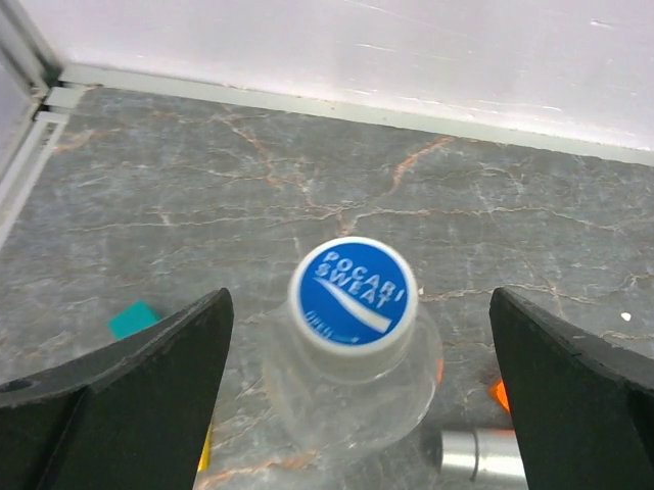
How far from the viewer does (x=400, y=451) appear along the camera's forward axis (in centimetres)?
27.3

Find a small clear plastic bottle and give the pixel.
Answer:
(352, 403)

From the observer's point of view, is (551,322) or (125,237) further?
(125,237)

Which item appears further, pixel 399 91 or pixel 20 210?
pixel 399 91

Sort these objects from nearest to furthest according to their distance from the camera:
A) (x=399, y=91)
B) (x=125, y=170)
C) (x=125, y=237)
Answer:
(x=125, y=237)
(x=125, y=170)
(x=399, y=91)

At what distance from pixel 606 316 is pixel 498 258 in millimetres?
90

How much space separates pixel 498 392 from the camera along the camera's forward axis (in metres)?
0.282

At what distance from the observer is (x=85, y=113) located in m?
0.391

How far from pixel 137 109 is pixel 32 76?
0.368ft

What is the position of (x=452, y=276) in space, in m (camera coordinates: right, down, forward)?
(0.095, 0.023, 0.326)

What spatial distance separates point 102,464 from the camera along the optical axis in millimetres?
79

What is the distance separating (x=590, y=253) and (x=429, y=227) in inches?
5.15

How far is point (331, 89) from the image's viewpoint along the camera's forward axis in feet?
1.311

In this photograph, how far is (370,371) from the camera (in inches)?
3.90

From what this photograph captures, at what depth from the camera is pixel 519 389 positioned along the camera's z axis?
0.383 ft

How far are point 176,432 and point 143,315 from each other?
196 millimetres

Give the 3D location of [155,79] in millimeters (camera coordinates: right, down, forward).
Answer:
(-153, -149, 411)

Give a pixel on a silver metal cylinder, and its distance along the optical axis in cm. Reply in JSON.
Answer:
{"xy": [480, 453], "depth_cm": 24.8}

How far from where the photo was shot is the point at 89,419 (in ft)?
0.246
